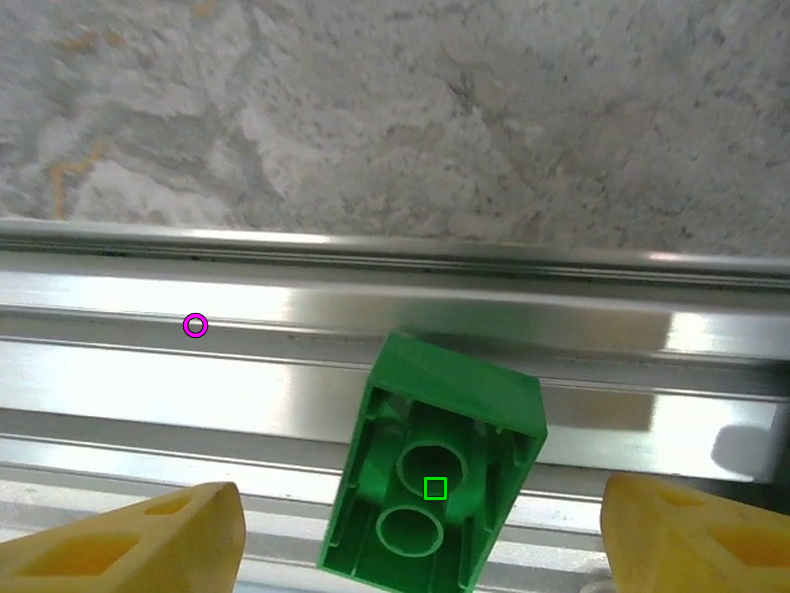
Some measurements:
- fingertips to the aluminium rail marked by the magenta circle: 0.063 m.
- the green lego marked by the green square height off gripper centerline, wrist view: 0.008 m up.
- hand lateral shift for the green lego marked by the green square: 0.002 m to the right.
